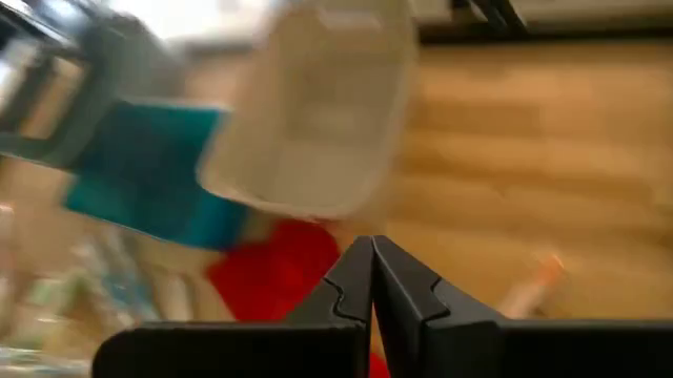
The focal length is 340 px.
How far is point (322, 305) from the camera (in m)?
0.06
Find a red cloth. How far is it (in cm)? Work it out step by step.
Position in the image: (267, 274)
Opposite edges: (227, 304), (330, 234)
Size in pixels = √((330 − 227)² + (304 − 234)²) = 125 px
Physical size ≈ 11.2 cm
Depth = focal length × physical size ÷ size in pixels = 340 × 11.2 ÷ 125 = 30.5 cm
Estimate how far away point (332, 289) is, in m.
0.07
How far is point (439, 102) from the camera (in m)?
0.31
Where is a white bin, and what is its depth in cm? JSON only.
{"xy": [296, 162], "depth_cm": 33.9}
